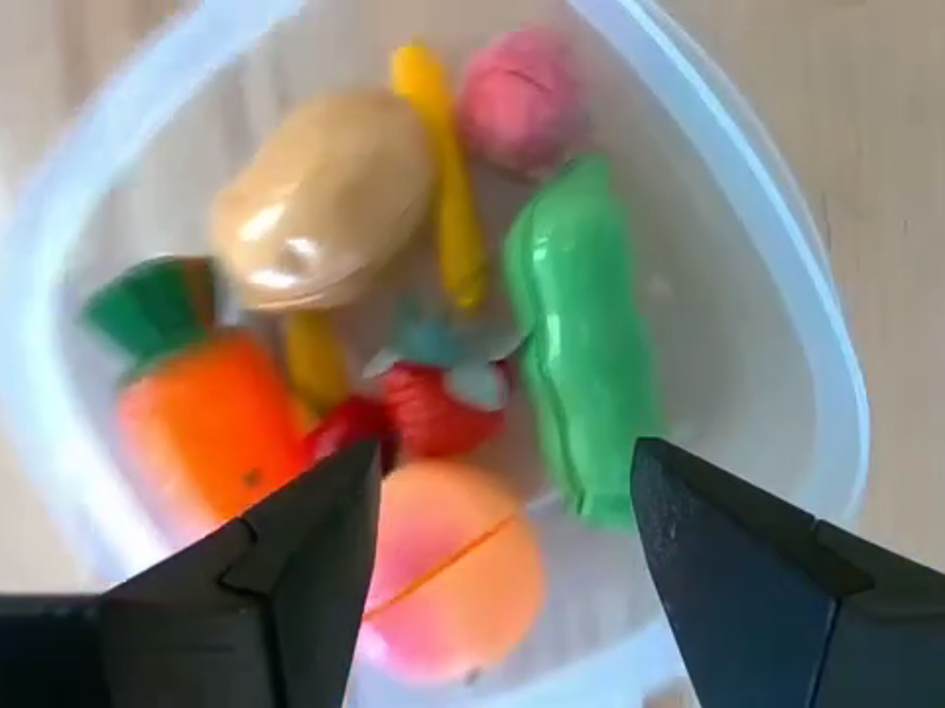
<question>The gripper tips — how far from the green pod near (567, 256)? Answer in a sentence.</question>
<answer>Right now, the green pod is 5.2 centimetres from the gripper tips.</answer>
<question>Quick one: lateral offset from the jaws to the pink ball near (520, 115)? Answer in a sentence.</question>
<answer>The arm's lateral step to align the jaws with the pink ball near (520, 115) is 0.3 centimetres right.</answer>
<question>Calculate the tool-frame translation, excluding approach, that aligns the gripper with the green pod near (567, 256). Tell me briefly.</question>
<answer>Shift 1.3 centimetres right and 2.9 centimetres up.</answer>
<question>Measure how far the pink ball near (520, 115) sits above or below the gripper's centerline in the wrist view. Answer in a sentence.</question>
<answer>In the end effector's frame, the pink ball near (520, 115)'s up/down displacement from the approach line is 5.8 centimetres up.</answer>
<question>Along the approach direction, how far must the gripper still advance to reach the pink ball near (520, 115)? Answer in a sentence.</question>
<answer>Along where the gripper points, the separation between its tips and the pink ball near (520, 115) is 5.8 centimetres.</answer>
